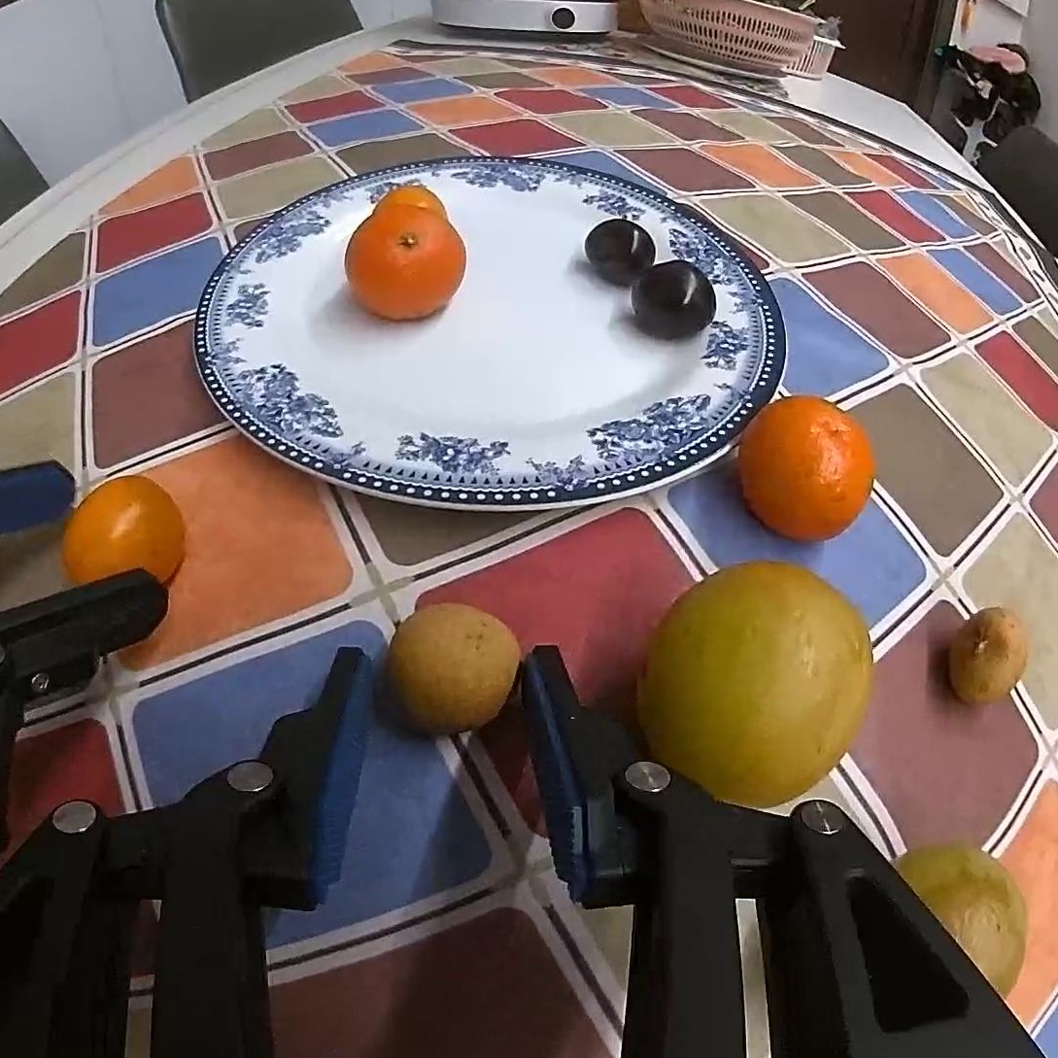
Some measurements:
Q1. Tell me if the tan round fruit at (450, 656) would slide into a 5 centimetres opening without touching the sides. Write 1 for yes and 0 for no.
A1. 1

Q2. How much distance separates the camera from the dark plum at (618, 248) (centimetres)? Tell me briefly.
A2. Measured from the camera, the dark plum at (618, 248) is 20.5 centimetres away.

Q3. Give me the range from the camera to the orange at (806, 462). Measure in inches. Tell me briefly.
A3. Seen from the camera, the orange at (806, 462) lies at a depth of 5.2 inches.

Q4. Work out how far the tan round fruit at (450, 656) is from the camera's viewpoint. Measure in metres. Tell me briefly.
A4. The camera sees the tan round fruit at (450, 656) at a depth of 0.113 metres.

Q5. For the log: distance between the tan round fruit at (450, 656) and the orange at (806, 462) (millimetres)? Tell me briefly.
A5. The tan round fruit at (450, 656) and the orange at (806, 462) are 100 millimetres apart.

